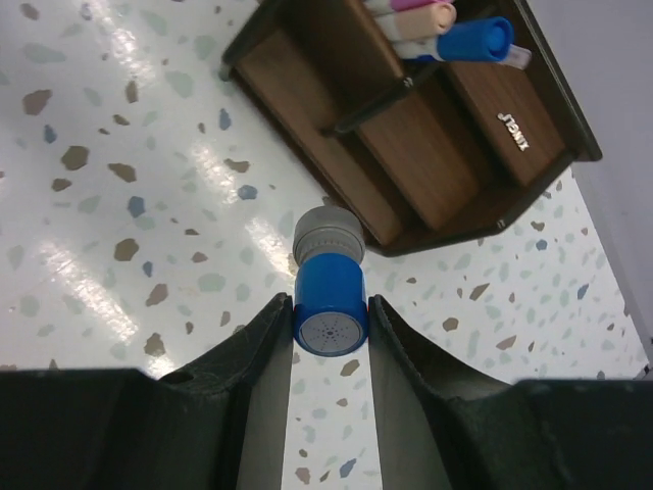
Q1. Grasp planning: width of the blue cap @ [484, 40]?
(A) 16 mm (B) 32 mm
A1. (A) 16 mm

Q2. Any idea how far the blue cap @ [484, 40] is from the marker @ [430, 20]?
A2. 30 mm.

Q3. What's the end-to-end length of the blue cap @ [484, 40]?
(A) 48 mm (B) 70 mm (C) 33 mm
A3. (C) 33 mm

